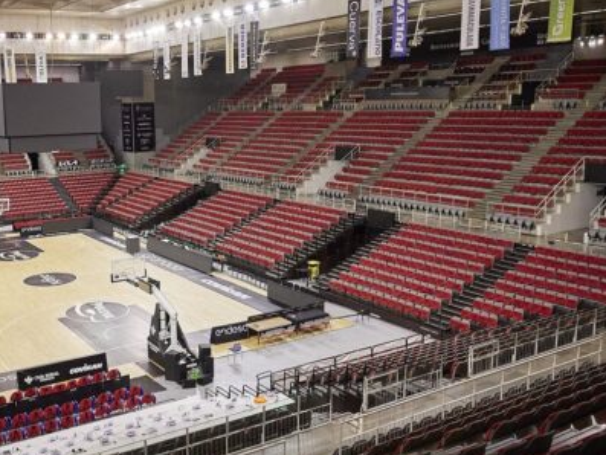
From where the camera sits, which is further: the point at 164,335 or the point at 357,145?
the point at 357,145

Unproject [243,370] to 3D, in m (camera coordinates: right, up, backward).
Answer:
(-1.44, -3.17, -14.68)

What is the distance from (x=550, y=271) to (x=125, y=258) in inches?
565

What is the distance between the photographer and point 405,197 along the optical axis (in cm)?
2266

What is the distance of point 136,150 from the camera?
3418 cm

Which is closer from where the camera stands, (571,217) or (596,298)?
(596,298)

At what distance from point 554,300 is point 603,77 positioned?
11156 mm

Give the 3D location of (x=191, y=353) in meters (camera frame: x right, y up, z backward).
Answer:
(-2.52, -2.75, -14.16)

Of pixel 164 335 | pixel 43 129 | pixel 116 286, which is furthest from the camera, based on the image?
pixel 116 286

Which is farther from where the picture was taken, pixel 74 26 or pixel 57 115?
pixel 74 26

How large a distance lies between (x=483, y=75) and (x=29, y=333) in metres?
20.2

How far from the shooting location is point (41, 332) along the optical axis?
16.1m

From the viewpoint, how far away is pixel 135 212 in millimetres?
29005

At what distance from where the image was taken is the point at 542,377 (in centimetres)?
1149

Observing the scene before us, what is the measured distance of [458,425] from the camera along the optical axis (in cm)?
867

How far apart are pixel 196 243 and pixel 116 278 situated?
431 cm

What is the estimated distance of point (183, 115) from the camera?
119 ft

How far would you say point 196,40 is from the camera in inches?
818

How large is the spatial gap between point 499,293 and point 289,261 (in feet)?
21.9

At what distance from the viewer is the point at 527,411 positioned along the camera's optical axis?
27.7ft

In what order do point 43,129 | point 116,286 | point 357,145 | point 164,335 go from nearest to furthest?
1. point 164,335
2. point 43,129
3. point 116,286
4. point 357,145

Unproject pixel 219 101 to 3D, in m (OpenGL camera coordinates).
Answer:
(-4.97, 7.17, -36.64)

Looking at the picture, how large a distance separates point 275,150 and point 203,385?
17110 millimetres
